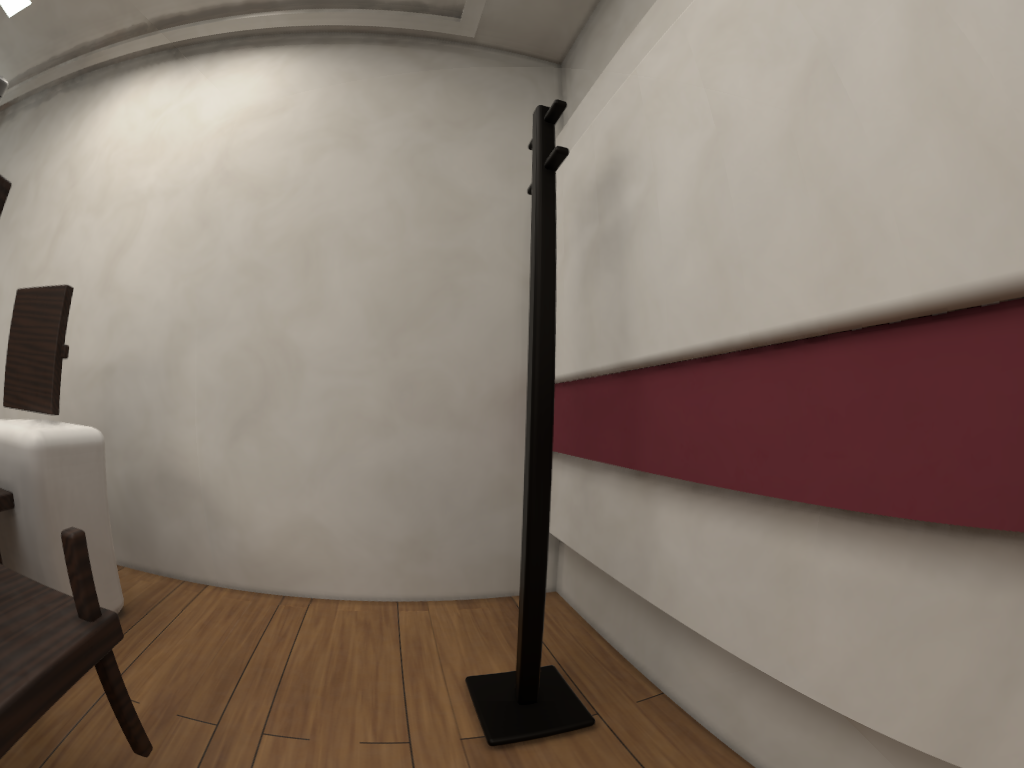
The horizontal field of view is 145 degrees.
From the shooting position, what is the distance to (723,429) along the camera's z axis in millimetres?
702

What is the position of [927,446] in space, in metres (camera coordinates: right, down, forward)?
(0.521, 0.078, 0.310)

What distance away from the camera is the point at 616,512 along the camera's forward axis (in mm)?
1163

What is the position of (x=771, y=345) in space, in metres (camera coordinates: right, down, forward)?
(0.447, -0.066, 0.595)

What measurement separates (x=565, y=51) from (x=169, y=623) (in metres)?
3.476

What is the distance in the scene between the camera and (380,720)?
78.1cm

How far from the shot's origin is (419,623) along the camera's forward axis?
4.542 feet

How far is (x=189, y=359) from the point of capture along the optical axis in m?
1.370

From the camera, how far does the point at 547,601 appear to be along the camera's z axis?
165.4 cm

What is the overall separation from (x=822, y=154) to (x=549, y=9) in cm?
207.7

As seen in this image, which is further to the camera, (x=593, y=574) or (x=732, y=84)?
(x=593, y=574)

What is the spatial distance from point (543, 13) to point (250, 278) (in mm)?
2088

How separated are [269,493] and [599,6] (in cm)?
290.1

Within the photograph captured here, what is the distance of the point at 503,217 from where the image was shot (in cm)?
181.9

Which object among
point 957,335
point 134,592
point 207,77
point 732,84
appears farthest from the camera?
point 207,77

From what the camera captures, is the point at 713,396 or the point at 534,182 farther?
the point at 534,182

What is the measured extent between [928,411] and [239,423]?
6.597ft

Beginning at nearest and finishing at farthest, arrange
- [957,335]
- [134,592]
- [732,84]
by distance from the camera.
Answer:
[957,335] < [732,84] < [134,592]

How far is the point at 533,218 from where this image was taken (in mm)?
1003

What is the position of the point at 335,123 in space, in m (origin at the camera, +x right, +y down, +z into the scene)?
(-0.888, -1.310, 1.605)

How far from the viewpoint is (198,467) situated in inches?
53.28

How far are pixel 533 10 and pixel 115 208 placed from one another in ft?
8.207

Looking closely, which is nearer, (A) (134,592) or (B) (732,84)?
(B) (732,84)
